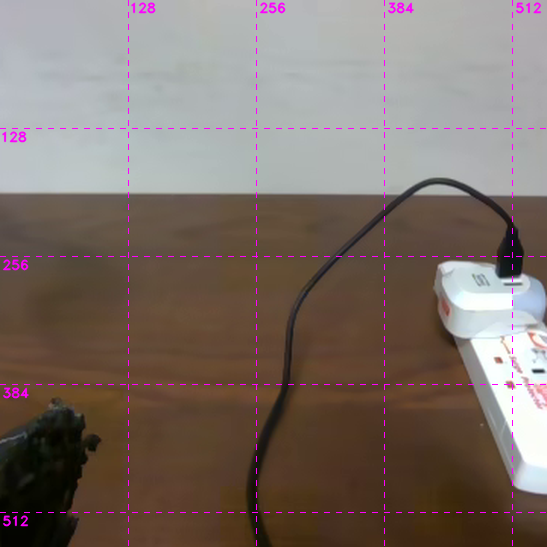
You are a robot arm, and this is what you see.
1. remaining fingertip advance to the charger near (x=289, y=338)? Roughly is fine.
Approx. 10 inches.
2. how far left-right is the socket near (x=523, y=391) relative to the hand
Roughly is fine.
5 inches to the right.
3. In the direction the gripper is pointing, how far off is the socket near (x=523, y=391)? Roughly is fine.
Approx. 7 inches.
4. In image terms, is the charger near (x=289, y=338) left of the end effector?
Yes.
